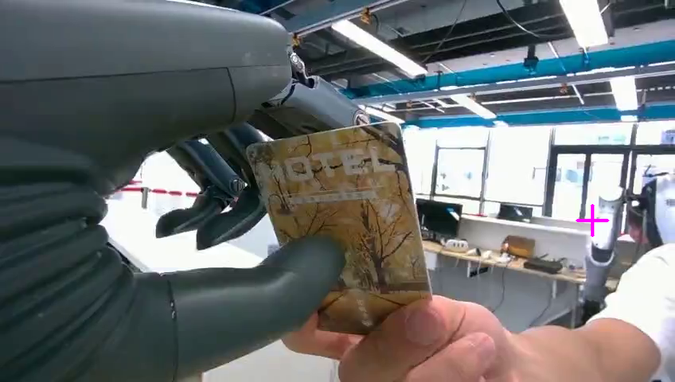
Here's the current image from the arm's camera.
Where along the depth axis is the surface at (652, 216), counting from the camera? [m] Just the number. 1.36
